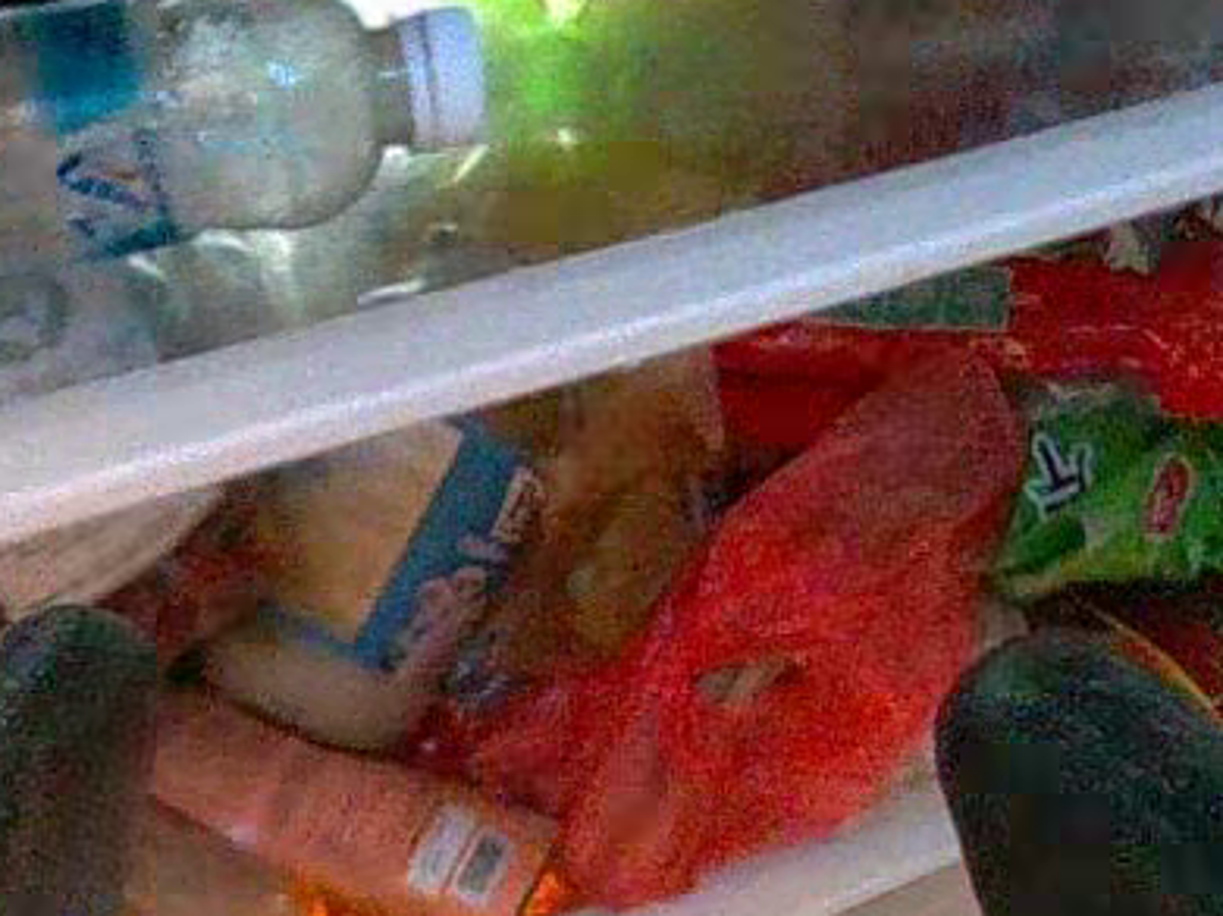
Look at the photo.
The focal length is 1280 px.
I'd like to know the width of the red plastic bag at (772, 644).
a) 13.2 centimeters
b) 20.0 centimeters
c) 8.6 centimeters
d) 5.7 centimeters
c) 8.6 centimeters
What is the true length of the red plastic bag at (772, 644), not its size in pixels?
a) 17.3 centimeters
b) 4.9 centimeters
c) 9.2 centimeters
a) 17.3 centimeters
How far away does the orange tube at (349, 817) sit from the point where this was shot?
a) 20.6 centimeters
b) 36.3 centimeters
b) 36.3 centimeters
